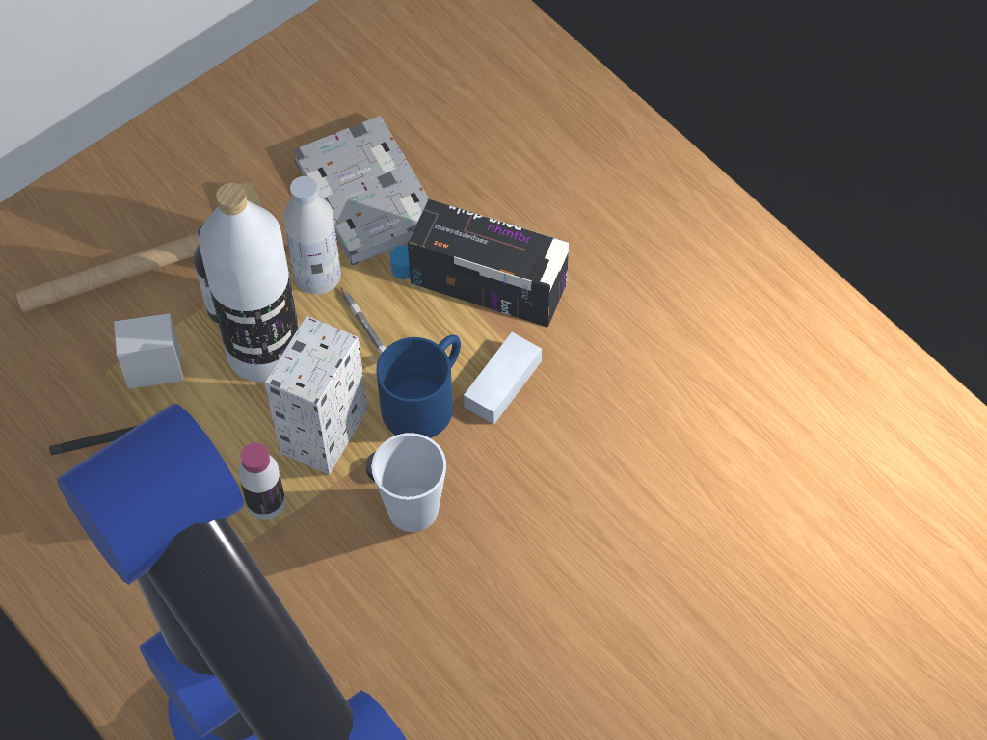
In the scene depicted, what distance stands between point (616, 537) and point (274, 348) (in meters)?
0.438

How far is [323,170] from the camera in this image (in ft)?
7.780

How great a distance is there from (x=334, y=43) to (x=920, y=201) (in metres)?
1.244

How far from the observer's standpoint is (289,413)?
6.883 feet

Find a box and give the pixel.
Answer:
[317,394]

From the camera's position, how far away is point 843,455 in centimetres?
219.5

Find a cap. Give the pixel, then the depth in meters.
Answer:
[400,262], 2.296 meters

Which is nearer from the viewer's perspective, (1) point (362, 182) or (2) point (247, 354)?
(2) point (247, 354)

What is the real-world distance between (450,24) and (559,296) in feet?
1.454

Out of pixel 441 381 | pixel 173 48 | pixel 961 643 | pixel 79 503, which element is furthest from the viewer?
pixel 173 48

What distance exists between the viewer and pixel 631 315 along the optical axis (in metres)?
2.290

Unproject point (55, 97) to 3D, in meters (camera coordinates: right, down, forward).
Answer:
(-0.553, -0.344, 2.458)

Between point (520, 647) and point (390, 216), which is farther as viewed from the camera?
point (390, 216)

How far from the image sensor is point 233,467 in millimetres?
2192

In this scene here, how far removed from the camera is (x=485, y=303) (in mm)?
2287

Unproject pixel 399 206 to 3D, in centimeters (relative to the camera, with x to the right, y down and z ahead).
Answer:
(-11.3, -19.7, 234.3)

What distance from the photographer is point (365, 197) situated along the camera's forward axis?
2.351m

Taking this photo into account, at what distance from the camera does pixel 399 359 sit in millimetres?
2199

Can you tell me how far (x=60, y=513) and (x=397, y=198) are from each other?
55.0 centimetres
